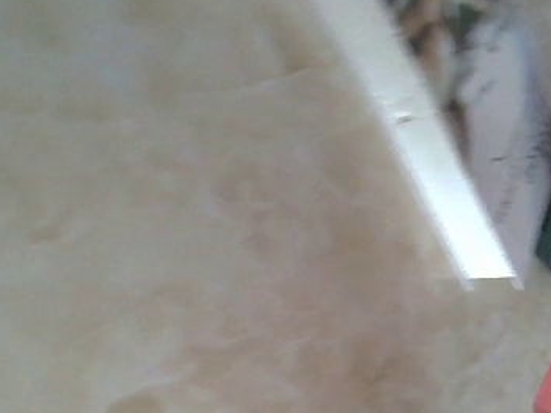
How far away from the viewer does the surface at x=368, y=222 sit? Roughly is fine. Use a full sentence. The surface at x=368, y=222 appears at a camera distance of 35cm.
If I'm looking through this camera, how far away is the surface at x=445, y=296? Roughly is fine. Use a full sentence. Along the camera's viewing axis, the surface at x=445, y=296 is 41cm out.
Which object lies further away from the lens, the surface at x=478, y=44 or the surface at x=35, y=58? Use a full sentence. Of the surface at x=478, y=44 and the surface at x=35, y=58, the more distant from the viewpoint is the surface at x=478, y=44.
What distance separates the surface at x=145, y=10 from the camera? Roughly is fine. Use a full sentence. The distance from the camera to the surface at x=145, y=10 is 26cm.
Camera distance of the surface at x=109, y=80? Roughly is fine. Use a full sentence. The distance between the lens and the surface at x=109, y=80 is 24cm.
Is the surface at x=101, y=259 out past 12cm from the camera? Yes.
